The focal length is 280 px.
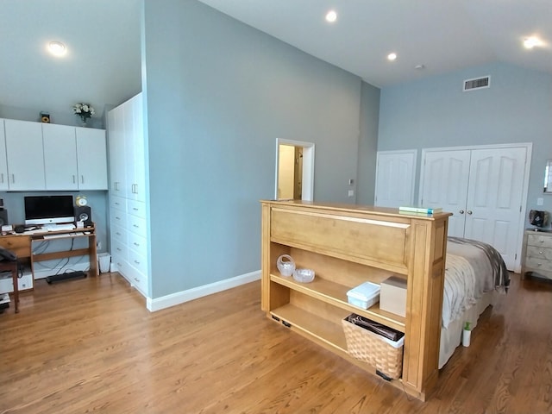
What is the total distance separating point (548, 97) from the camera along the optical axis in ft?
14.0

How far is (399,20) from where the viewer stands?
3447 millimetres

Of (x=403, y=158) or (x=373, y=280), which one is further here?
(x=403, y=158)

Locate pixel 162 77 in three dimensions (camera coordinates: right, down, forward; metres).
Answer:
(-1.21, -1.39, 3.01)

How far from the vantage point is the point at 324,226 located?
2369 millimetres

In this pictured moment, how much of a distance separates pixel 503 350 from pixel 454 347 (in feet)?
1.68

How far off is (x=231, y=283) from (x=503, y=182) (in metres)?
4.70

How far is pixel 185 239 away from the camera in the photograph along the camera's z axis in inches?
132

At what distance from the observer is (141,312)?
308 cm

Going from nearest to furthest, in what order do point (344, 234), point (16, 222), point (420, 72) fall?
point (344, 234), point (16, 222), point (420, 72)

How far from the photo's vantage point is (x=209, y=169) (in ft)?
11.4

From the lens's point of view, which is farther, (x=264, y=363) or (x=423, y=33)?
(x=423, y=33)

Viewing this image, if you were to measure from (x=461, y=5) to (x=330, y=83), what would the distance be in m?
2.10

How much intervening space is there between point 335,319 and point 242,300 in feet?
4.06

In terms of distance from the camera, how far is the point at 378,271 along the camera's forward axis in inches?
94.0

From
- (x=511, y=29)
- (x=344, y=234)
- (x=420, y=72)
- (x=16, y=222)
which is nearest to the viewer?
(x=344, y=234)

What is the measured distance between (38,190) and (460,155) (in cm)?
676

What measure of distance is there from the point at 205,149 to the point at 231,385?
249 cm

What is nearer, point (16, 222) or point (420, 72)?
point (16, 222)

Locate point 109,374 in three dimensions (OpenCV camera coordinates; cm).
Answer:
(-126, 127, 212)

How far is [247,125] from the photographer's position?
12.5 feet

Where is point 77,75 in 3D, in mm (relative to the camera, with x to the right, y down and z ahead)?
(-2691, -1780, 3811)

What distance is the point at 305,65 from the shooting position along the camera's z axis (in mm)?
4449
